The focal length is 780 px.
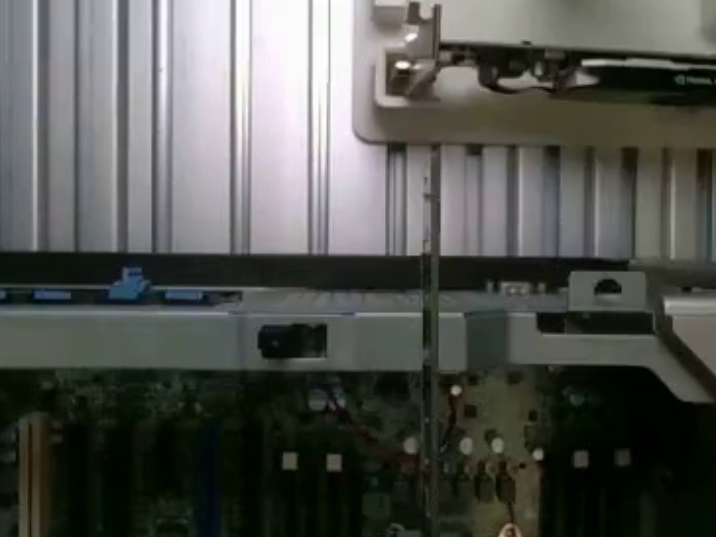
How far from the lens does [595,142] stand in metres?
0.388

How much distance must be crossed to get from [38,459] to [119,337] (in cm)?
17.8

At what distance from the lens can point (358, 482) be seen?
377mm

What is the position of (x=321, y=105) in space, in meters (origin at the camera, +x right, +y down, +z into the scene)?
(-0.018, -0.082, 0.390)

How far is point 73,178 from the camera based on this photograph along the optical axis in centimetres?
38.5

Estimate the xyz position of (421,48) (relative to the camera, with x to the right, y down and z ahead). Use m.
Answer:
(0.026, -0.089, 0.313)

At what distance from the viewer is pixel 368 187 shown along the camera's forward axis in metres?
0.392

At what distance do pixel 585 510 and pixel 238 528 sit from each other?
17.0 cm

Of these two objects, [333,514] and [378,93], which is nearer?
[378,93]

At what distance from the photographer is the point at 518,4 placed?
0.381 meters

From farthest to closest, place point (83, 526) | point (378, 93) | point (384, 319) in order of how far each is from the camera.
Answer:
point (83, 526) > point (378, 93) > point (384, 319)

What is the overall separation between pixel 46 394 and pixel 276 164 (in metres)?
0.158

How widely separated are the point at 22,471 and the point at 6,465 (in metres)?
0.014

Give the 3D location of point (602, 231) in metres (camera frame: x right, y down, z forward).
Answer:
(0.126, -0.019, 0.394)

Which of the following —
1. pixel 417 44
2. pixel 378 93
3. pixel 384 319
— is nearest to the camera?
pixel 384 319

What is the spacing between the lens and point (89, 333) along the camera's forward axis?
22.1cm

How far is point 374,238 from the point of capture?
0.393m

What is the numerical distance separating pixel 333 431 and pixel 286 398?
0.028 metres

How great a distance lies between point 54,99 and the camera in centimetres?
38.5

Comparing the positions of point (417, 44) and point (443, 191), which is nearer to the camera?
point (417, 44)

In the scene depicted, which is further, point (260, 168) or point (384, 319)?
point (260, 168)

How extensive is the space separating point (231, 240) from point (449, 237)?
11.0 centimetres

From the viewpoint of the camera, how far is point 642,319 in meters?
0.242
